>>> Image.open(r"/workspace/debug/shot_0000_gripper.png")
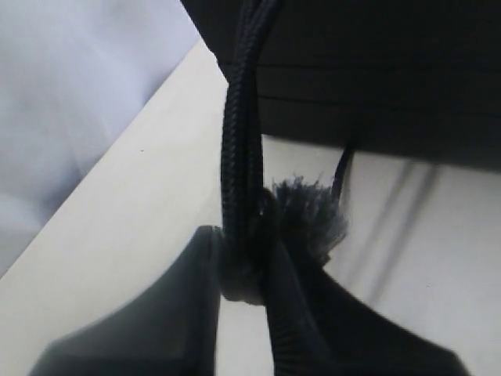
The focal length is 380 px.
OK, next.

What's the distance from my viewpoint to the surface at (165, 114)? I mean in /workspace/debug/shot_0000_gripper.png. roughly 20.2 inches
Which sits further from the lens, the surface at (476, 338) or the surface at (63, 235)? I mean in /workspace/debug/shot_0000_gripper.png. the surface at (63, 235)
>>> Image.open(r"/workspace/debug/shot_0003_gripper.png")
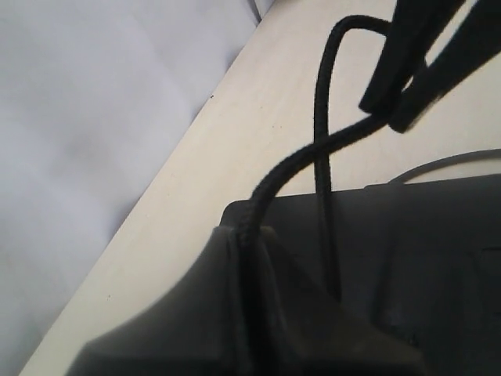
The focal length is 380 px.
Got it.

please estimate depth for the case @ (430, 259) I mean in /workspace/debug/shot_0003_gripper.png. roughly 9.2 inches
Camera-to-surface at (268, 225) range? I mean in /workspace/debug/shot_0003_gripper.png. roughly 12.2 inches
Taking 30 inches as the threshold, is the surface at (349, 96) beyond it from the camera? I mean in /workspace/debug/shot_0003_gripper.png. nope
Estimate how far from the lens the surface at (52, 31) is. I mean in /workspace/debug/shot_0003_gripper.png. roughly 17.9 inches
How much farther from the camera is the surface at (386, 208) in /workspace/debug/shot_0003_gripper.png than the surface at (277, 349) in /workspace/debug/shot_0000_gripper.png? 7.1 inches
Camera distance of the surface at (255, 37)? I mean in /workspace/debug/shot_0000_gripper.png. roughly 4.8 inches
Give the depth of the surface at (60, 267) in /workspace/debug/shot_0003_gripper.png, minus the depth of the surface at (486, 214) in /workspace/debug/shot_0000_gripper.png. 7.5 inches
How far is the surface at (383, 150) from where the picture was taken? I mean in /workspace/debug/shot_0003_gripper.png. roughly 16.1 inches
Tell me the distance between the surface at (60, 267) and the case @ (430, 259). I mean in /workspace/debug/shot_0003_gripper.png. roughly 16.0 inches
